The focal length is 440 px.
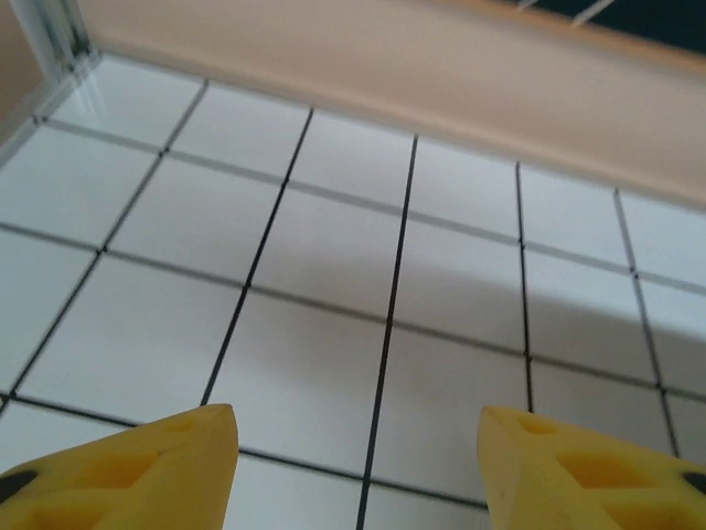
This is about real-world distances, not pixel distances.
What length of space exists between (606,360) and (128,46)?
19.49 inches

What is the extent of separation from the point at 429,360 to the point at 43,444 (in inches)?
8.78

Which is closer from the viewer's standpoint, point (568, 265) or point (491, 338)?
point (491, 338)

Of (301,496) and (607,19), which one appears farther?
(607,19)

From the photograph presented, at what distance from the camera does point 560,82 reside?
15.10 inches

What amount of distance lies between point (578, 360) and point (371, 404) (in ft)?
0.510

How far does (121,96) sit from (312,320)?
0.264 meters

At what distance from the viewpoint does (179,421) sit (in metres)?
0.082

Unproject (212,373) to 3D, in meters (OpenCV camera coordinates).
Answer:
(-0.082, 0.063, 0.259)

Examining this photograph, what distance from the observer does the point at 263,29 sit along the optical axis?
0.394m

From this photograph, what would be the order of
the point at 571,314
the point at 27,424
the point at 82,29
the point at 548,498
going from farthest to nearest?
the point at 82,29
the point at 571,314
the point at 27,424
the point at 548,498

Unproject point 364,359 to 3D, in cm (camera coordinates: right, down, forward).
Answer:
(0.9, 5.9, 28.0)

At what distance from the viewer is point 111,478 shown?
0.072m

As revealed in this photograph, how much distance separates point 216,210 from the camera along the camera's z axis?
324 mm

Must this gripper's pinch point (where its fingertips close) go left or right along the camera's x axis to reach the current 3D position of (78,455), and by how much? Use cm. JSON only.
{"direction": "left", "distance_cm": 4.5}

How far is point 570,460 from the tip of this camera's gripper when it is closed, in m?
0.042

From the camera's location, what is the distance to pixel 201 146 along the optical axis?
0.356m

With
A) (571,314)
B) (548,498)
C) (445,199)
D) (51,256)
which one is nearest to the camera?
(548,498)

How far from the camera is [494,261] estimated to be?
13.50 inches

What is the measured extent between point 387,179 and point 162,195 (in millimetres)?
179

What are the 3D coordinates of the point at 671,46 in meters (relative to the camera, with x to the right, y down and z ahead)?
(0.257, -0.177, 0.347)

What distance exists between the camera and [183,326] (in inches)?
10.68

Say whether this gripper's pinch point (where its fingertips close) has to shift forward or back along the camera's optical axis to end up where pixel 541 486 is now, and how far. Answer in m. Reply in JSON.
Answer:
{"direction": "back", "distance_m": 0.028}

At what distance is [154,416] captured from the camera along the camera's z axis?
9.47 inches

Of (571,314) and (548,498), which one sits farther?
(571,314)

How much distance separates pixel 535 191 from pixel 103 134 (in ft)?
1.220

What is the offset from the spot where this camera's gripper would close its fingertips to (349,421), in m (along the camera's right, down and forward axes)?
(-0.002, 0.057, 0.164)
